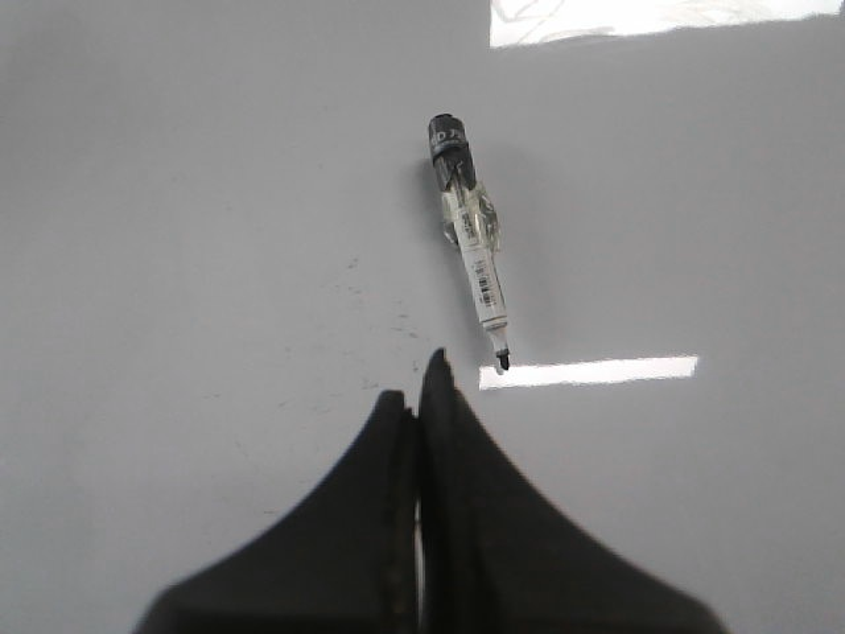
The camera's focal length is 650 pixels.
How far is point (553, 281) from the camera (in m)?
0.348
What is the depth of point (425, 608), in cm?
9.5
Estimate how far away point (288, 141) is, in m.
0.368
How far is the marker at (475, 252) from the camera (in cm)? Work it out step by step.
Real size ≈ 11.5 cm
Endpoints: (452, 116), (491, 343)
Size in the image = √((491 - 452)² + (343 - 116)²) = 230 px
Depth = focal length × real size / size in the image = 650 × 11.5 / 230 = 32.5 cm
